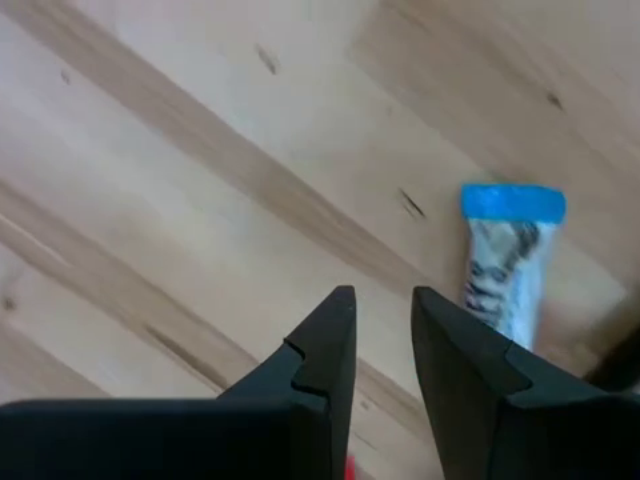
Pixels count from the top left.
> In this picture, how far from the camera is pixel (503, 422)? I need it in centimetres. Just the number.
5.9
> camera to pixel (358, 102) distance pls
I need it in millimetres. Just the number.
152
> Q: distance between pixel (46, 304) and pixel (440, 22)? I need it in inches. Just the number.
7.6
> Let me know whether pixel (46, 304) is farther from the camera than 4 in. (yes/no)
yes
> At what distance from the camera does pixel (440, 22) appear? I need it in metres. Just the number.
0.141
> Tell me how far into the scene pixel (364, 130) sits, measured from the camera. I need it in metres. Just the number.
0.154
